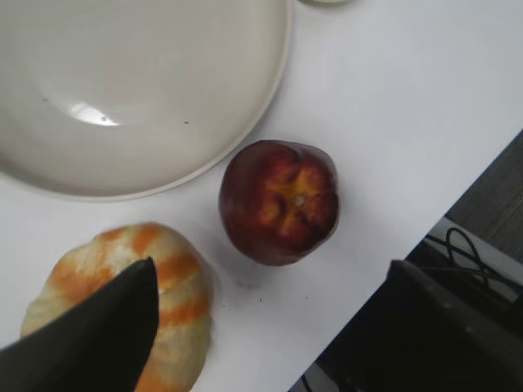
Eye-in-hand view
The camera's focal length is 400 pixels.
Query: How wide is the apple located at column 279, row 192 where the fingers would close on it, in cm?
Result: roughly 6.6cm
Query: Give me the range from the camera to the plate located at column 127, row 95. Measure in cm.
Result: roughly 24.8cm
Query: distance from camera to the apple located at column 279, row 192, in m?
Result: roughly 0.190m
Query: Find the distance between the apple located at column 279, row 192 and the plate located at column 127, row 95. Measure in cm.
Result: roughly 12.2cm
